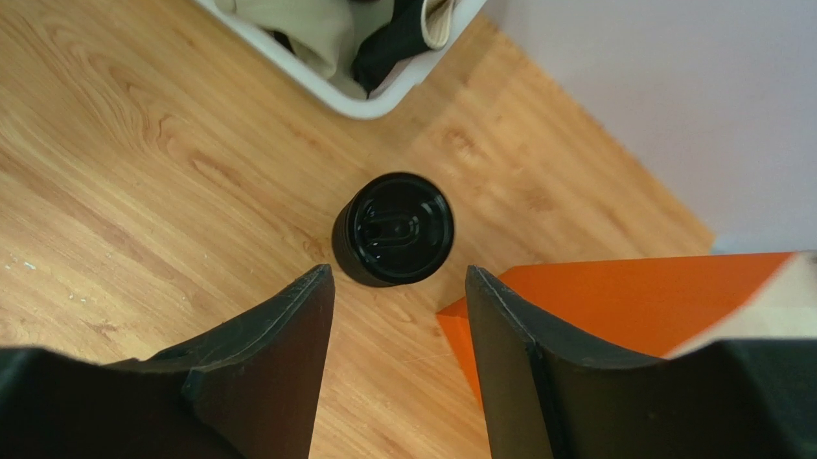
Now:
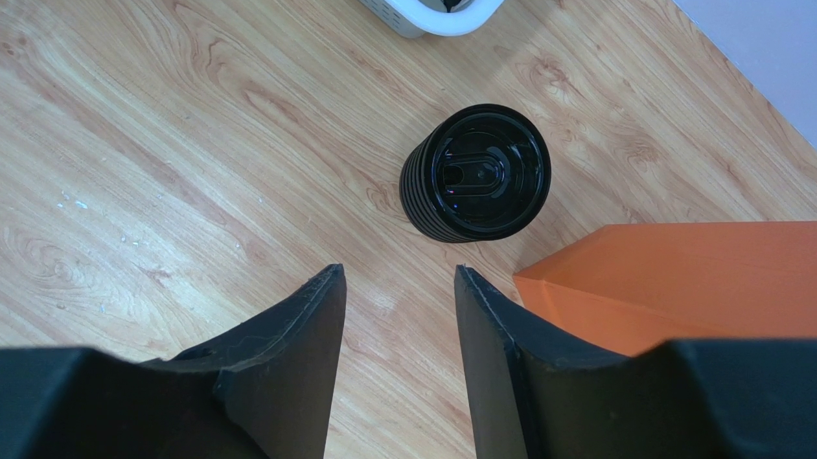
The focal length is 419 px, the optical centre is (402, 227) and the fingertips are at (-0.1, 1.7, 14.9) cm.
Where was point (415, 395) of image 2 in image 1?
[352, 429]
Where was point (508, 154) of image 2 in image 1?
[420, 211]
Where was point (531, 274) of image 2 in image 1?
[450, 312]
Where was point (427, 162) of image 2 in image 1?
[350, 220]
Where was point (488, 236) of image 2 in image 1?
[406, 281]
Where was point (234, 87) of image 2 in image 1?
[182, 157]
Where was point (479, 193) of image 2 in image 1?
[398, 244]
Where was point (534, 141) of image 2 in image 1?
[442, 200]
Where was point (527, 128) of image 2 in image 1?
[434, 190]
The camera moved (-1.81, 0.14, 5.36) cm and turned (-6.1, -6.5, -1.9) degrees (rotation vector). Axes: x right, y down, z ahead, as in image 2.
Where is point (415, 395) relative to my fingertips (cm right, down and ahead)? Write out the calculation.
In image 1: (352, 429)
Lens distortion: small
With the camera's turn undone = (352, 429) rotated by (6.1, 6.5, 1.9) degrees = (395, 374)
Parallax in y = 374 - 395 = -21 px
Pixels from centre = 374 - 227 = 147 px
Depth = (focal length * move down - pixels from centre * move ahead) / parallax = (419 * 0.14 - 147 * 5.36) / (-21) = (58.66 - 787.92) / (-21) = -729.26 / (-21) = 34.7 cm
Right of the camera ≈ 1.1 cm
Down from the camera ≈ 14.1 cm
Offset = (right, down, depth) - fingertips = (1.1, 14.1, 34.7) - (-0.1, 1.7, 14.9) = (1.2, 12.4, 19.8) cm
Between the fingers? no
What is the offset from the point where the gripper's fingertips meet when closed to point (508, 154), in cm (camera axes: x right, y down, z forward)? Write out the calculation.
In image 1: (420, 211)
Lens distortion: small
With the camera's turn undone = (420, 211) rotated by (6.1, 6.5, 1.9) degrees = (470, 167)
Parallax in x = 470 - 508 = -38 px
Pixels from centre = 470 - 402 = 68 px
Depth = (focal length * move right - pixels from centre * move ahead) / parallax = (419 * (-1.81) - 68 * 5.36) / (-38) = (-758.39 - 364.48) / (-38) = -1122.87 / (-38) = 29.5 cm
Right of the camera = (x - centre x) * depth / focal length = (508 - 402) * 29.5 / 419 = 7.5 cm
Down from the camera = (y - centre y) * depth / focal length = (154 - 227) * 29.5 / 419 = -5.1 cm
Offset = (right, down, depth) - fingertips = (7.5, -5.1, 29.5) - (-0.1, 1.7, 14.9) = (7.6, -6.8, 14.6) cm
Between the fingers? no
